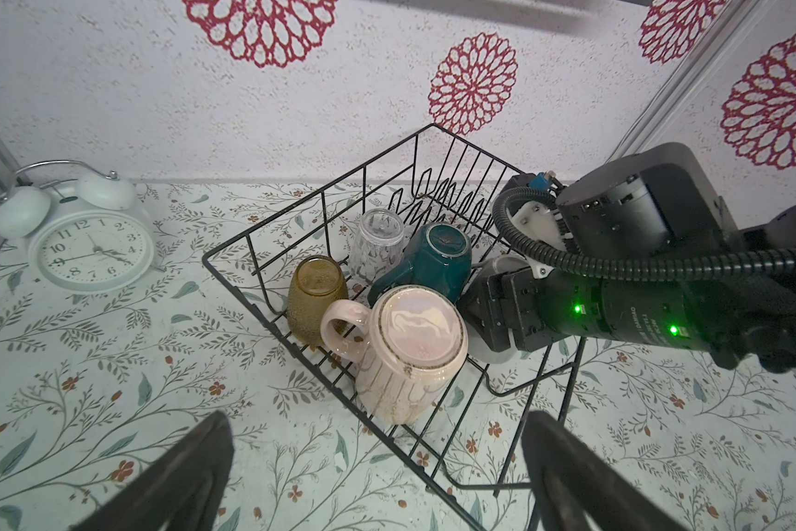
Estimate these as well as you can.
Q: From the viewpoint of someone facing the lens, which side is the amber tumbler on when compared to the white alarm clock, left or right?
A: left
Q: If the white alarm clock is the target, is a leftward correction in the camera view the wrong move?
A: no
Q: If the arm carries something sideways from the amber tumbler to the teal mug, which direction does it move across the picture, right or left?
A: right
Q: If this photo were mirrored horizontally, on which side of the gripper would the teal mug appear, right or left?
A: left
